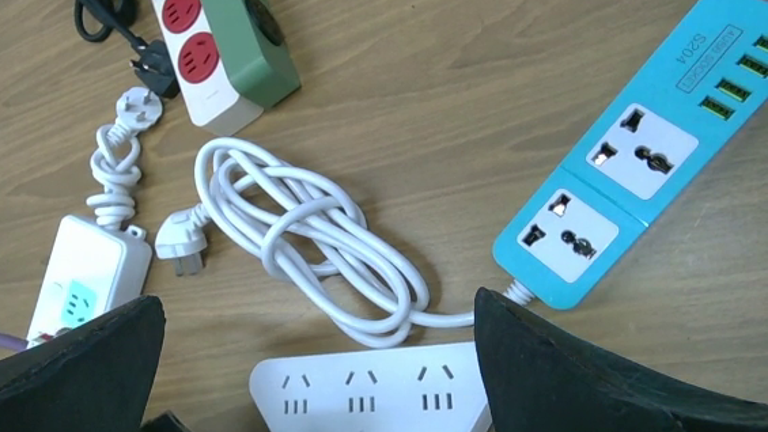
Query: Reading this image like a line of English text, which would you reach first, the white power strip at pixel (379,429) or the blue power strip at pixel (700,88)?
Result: the white power strip
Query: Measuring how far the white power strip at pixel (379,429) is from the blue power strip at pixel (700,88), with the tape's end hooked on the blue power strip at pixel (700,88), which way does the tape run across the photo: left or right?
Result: left
